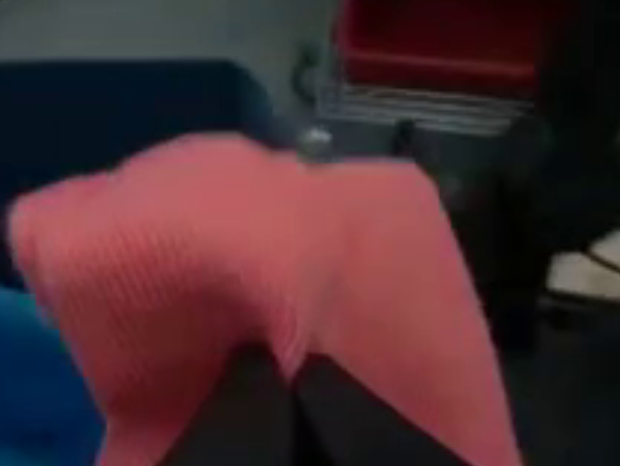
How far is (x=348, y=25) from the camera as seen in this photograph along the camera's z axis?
1893mm

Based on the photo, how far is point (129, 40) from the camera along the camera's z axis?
100.60 inches

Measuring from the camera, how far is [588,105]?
504 millimetres

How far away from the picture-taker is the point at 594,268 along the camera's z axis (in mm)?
583

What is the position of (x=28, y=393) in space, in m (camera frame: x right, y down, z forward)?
(-0.092, 0.052, 0.306)

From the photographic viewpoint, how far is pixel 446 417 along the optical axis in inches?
5.11

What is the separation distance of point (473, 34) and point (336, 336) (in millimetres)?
1881

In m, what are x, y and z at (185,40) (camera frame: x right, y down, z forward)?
(-0.341, -0.519, 2.574)

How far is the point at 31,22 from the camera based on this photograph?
2.601 m

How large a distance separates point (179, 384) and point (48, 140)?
1.025ft

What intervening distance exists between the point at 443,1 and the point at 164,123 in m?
1.628

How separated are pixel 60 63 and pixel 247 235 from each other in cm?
30.0

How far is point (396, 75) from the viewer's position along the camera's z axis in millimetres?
1898

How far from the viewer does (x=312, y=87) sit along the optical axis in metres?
2.343

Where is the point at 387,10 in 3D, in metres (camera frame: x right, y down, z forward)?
(0.148, -0.441, 1.935)

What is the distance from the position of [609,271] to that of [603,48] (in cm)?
14.1

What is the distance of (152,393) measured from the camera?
108mm

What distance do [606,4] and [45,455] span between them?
0.334 metres
